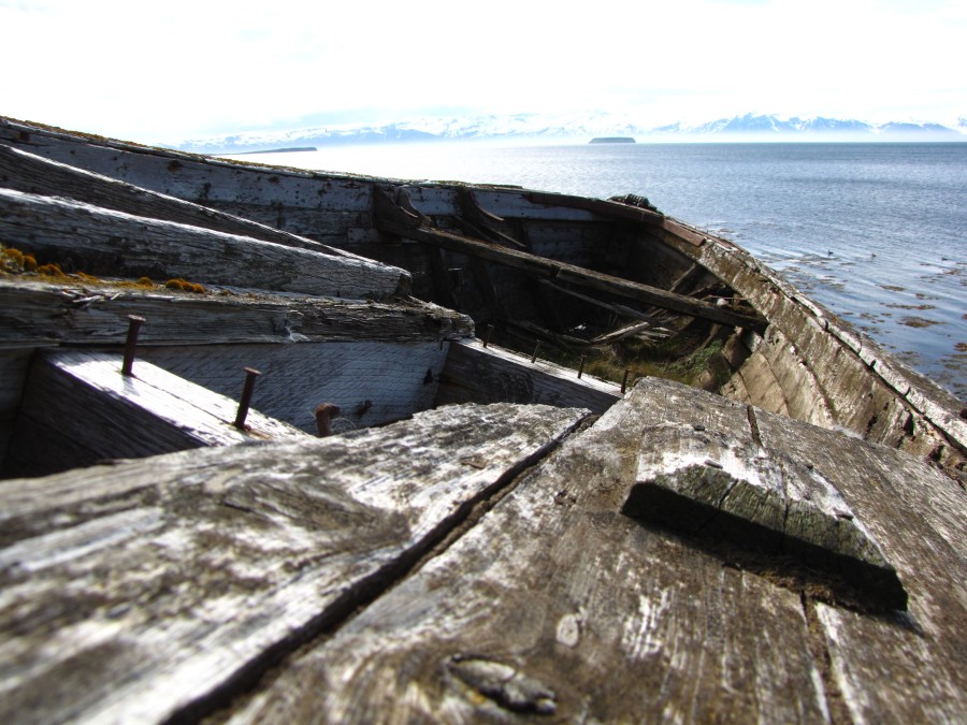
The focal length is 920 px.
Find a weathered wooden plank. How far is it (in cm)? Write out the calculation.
Location: (571, 275)
Edges: (380, 223), (761, 323)
Span in pixels = √((761 − 380)² + (323 − 223)²) = 394 px
Actual span ≈ 175.0 cm
Depth = focal length × actual span ÷ span in pixels = 920 × 175.0 ÷ 394 = 408.6 cm
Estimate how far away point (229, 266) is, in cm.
195.7
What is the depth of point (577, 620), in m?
1.140
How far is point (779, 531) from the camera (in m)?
1.258
